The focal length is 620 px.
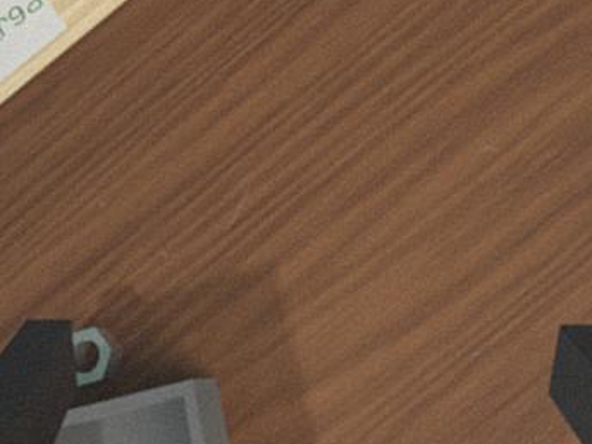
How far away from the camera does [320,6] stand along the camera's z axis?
25.8cm

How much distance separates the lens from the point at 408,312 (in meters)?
0.225

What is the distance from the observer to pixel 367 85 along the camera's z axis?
9.70 inches

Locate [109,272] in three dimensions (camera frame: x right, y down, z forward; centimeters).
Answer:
(-7.7, 2.1, 25.2)

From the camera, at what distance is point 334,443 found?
0.727 ft

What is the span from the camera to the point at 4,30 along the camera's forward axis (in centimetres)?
29.3

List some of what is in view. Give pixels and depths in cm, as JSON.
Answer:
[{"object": "nut", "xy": [107, 355], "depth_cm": 23.4}]

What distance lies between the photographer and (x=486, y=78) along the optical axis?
0.237 meters

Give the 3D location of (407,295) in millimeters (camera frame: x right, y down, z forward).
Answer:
(39, 25, 227)

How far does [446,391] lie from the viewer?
21.8 cm

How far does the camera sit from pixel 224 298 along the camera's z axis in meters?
0.240
